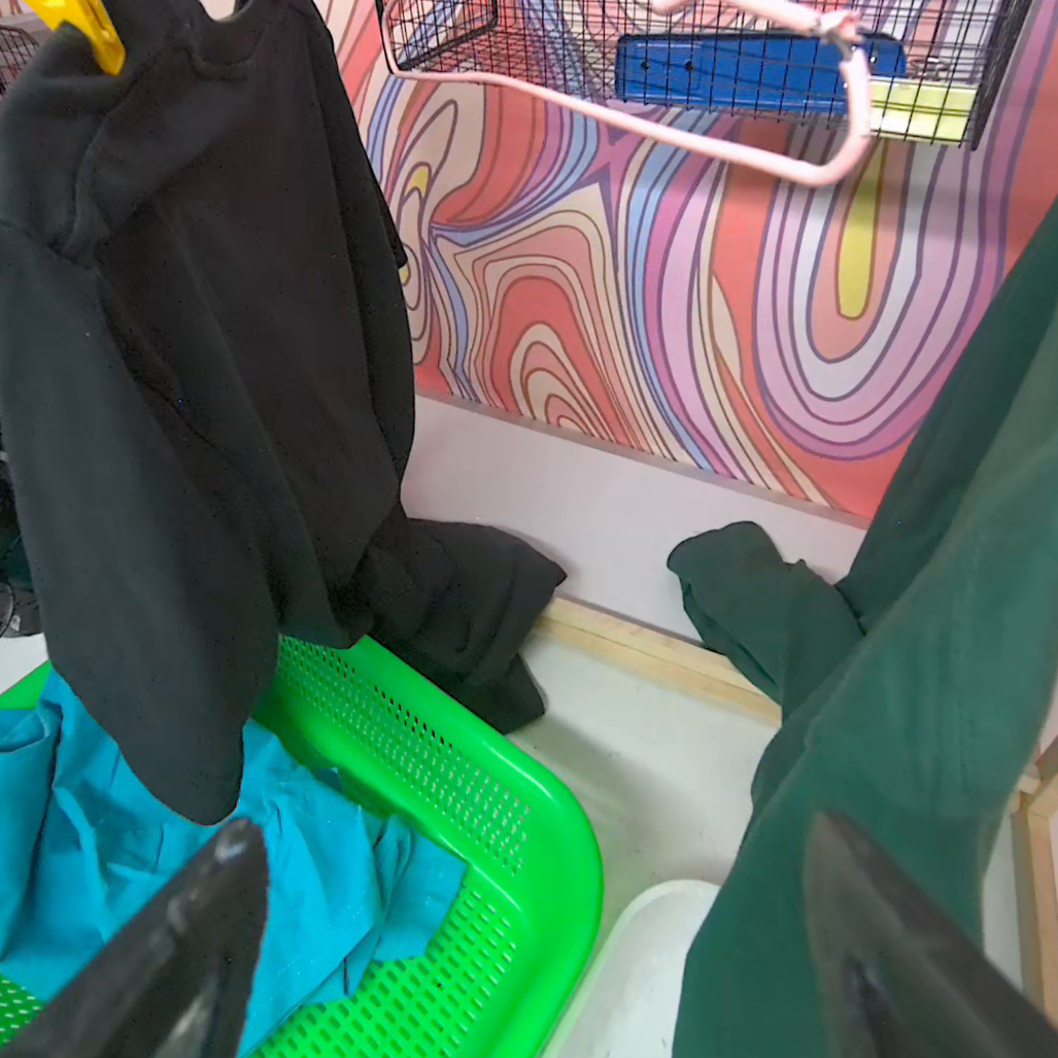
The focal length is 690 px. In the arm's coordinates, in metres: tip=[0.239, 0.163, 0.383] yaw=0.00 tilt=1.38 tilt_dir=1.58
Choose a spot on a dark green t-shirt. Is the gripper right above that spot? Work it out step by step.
Dark green t-shirt: pixel (957, 639)
Where the gripper would land: below the image
Offset right in the image ≈ 0.087 m
Offset up in the image ≈ 0.049 m
Image right, in the arm's axes = (cos(yaw), sin(yaw)) = (cos(0.00), sin(0.00)) = (1.000, 0.000)
Image up, in the arm's axes = (-sin(yaw), cos(yaw)) = (0.000, 1.000)
Move = offset right × image right + offset up × image up = 0.087 × (1.000, 0.000) + 0.049 × (0.000, 1.000) = (0.087, 0.049) m
New position = tip + move = (0.239, 0.163) + (0.087, 0.049) = (0.326, 0.212) m
Distance to move = √(0.087² + 0.049²) = 0.100 m
Lined up (within 0.02 m)? 0.100 ≥ 0.02, so no
